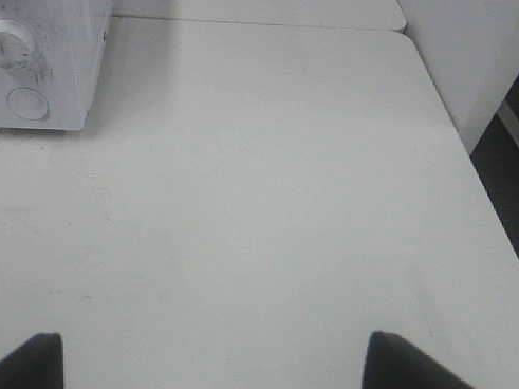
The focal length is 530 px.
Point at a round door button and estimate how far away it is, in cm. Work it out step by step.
Location: (29, 105)
Opposite edges: (7, 104), (48, 104)
Apparent size = 48 - 7 = 41 px
Physical size ≈ 3.6 cm
Depth = focal length × physical size / apparent size = 530 × 3.6 / 41 = 46.5 cm
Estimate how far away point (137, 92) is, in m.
0.576
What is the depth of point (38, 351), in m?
0.103
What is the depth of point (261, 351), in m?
0.385
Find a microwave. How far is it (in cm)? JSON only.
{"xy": [21, 58], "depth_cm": 42.8}
